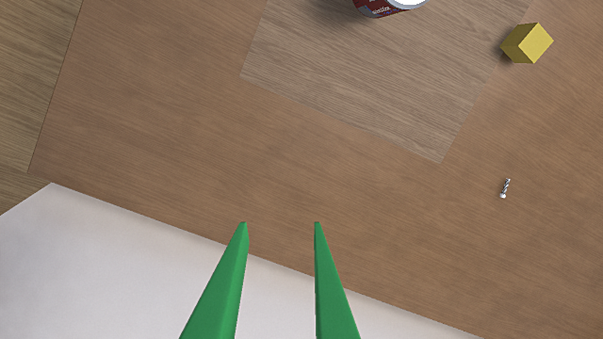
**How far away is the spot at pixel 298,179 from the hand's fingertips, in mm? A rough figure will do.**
400mm

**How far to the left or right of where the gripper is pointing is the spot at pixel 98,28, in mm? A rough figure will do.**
Left by 252mm

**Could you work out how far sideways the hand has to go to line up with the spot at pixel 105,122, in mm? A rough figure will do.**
Left by 264mm

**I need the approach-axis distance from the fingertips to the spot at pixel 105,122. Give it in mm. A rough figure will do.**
315mm

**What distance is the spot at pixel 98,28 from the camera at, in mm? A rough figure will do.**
431mm

